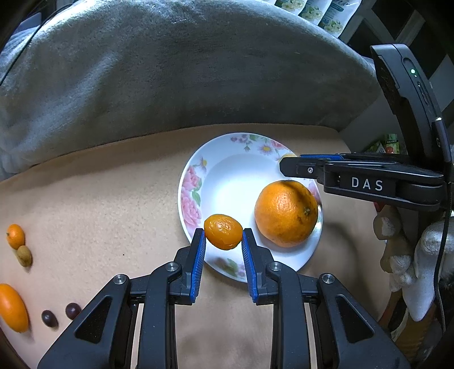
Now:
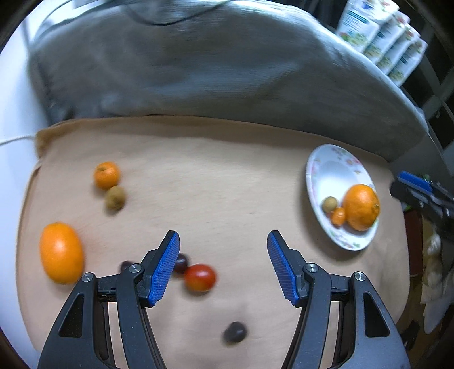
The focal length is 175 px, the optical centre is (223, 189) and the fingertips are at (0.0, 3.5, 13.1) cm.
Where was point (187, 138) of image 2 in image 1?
[59, 181]
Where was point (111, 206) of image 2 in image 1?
[23, 264]
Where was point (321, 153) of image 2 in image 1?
[209, 151]
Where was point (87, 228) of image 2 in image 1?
[18, 284]
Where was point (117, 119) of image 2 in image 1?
[16, 177]
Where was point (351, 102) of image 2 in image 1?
[240, 65]
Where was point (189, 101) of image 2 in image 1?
[41, 148]
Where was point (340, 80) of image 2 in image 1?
[198, 40]
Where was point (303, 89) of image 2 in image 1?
[143, 79]
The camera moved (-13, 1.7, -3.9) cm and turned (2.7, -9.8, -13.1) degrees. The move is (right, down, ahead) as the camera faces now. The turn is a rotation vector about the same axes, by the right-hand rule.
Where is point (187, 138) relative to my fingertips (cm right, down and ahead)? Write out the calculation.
In image 1: (59, 181)
Lens distortion: too large to triangulate
Estimated depth ≈ 21.4 cm
Right of the camera ≈ -4.7 cm
Down from the camera ≈ -6.6 cm
Offset = (right, down, depth) - fingertips = (-4.7, -6.6, 21.4) - (0.0, 3.5, 13.1) = (-4.7, -10.1, 8.3) cm
Would closing now pinch that exact spot? no
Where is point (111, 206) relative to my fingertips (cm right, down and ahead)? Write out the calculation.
In image 1: (23, 264)
Lens distortion: too large to triangulate
Estimated depth ≈ 16.7 cm
Right of the camera ≈ -12.6 cm
Down from the camera ≈ 2.0 cm
Offset = (right, down, depth) - fingertips = (-12.6, 2.0, 16.7) - (0.0, 3.5, 13.1) = (-12.6, -1.5, 3.6) cm
Would closing now pinch that exact spot? no
